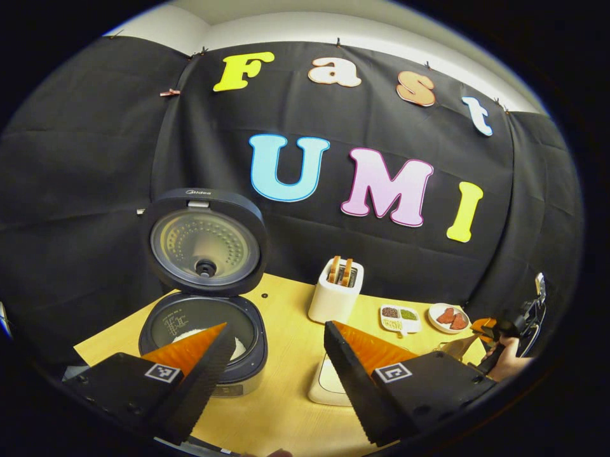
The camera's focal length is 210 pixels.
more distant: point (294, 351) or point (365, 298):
point (365, 298)
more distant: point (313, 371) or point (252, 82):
point (252, 82)
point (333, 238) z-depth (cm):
82.9
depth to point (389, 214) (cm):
77.1
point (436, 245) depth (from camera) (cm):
75.2
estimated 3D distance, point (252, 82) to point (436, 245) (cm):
121.1
